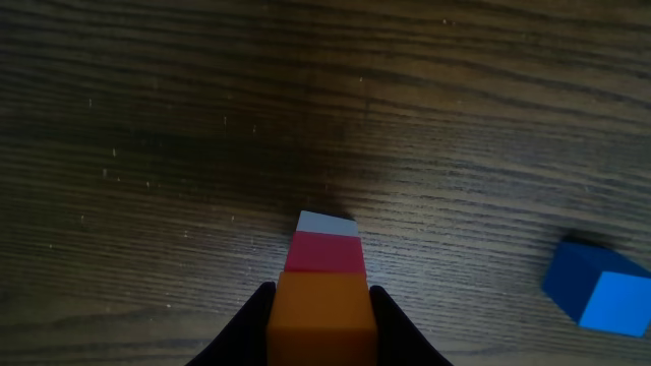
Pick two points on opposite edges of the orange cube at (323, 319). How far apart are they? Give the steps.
Actual size ≈ 2.5 cm
Edges: (270, 319), (374, 319)
Size in pixels = 374 - 270 = 104 px
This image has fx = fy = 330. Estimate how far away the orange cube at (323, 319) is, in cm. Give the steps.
Depth = focal length · actual size / size in pixels = 330 · 2.5 / 104 = 7.9 cm
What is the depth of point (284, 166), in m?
0.147
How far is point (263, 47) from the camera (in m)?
0.134
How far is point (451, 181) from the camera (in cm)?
14.5
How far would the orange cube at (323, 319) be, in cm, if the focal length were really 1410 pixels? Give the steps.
Depth = focal length · actual size / size in pixels = 1410 · 2.5 / 104 = 33.9 cm
